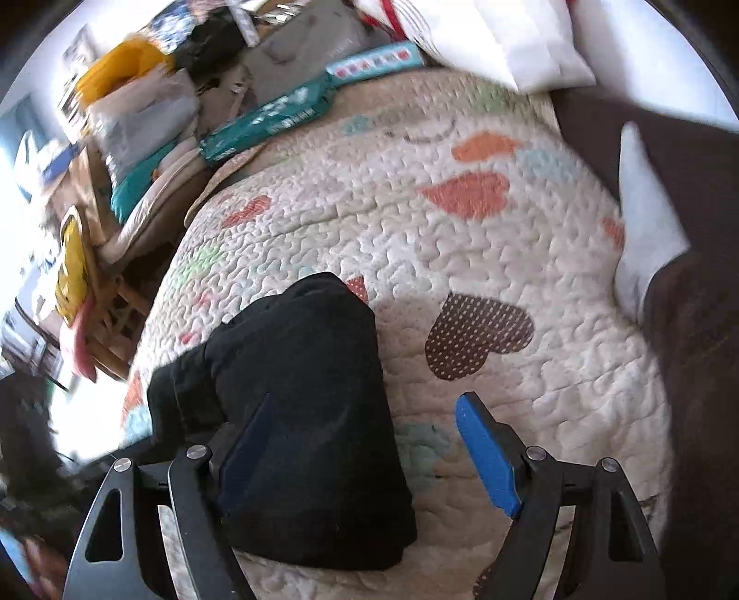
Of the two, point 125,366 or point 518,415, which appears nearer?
point 518,415

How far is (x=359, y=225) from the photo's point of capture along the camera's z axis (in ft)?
0.974

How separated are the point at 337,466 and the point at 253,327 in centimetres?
11.1

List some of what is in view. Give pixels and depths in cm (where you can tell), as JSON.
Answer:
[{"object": "quilt", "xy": [415, 230], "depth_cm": 26.6}, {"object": "yellow bag", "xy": [120, 69]}, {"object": "white sock", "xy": [647, 221]}]

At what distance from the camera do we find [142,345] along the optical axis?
1.069 ft

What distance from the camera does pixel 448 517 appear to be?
13.3 cm

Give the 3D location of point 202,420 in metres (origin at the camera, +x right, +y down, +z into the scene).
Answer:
(-0.114, 0.072, 0.166)

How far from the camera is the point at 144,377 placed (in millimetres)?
281

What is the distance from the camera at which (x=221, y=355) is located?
18.1 cm

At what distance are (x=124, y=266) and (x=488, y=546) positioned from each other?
1184 mm

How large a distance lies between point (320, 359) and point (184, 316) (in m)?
0.254

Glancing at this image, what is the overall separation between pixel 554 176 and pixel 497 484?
0.329 m

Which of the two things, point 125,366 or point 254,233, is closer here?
point 254,233

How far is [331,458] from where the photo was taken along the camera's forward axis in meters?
0.127

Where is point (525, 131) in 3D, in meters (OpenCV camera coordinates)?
(0.240, -0.279, 0.306)

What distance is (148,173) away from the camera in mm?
537

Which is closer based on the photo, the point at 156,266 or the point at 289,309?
the point at 289,309

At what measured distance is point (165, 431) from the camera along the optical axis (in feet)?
0.525
